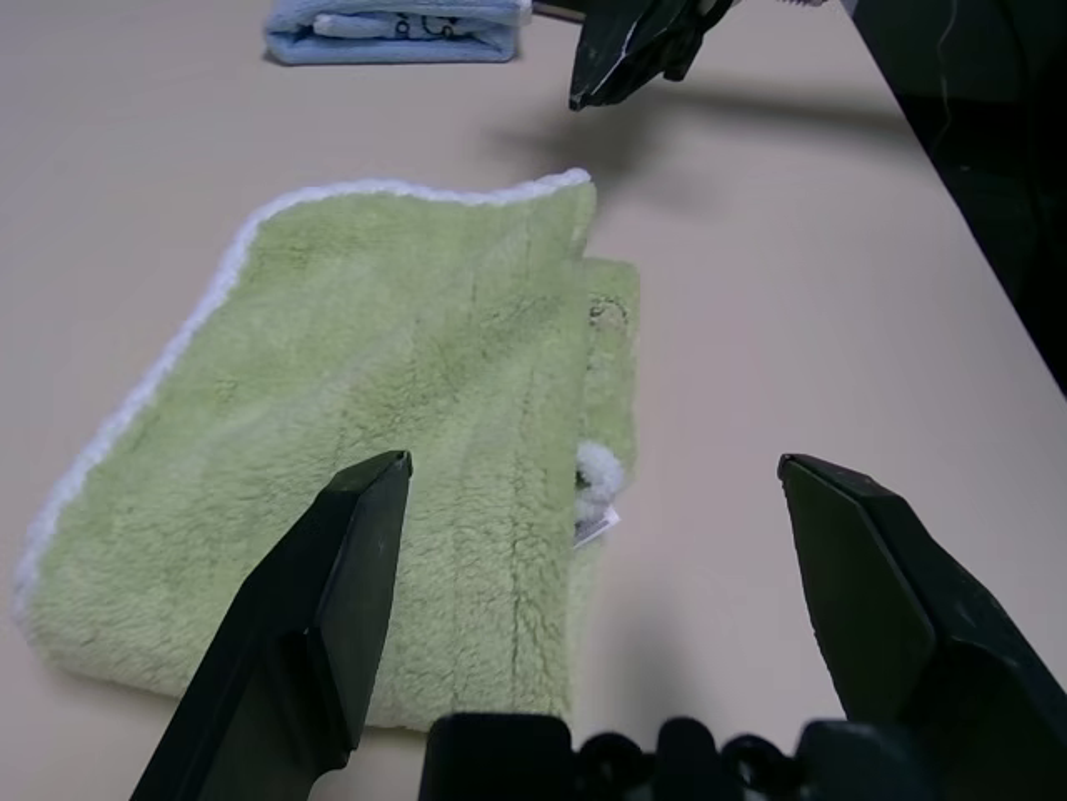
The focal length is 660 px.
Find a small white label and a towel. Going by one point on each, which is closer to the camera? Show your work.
Small white label: at (591, 529), depth ≈ 20.7 cm
Towel: at (309, 32), depth ≈ 44.9 cm
Comparison: 20.7 < 44.9
Closer: small white label
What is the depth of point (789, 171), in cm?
36.5
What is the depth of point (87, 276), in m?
0.291
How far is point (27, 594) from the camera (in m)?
0.162
